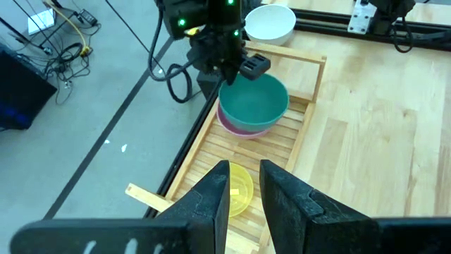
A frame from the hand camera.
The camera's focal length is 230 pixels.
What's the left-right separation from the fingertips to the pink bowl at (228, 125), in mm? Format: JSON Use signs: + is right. {"right_mm": -9}
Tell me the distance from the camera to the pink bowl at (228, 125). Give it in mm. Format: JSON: {"estimate_mm": 534}
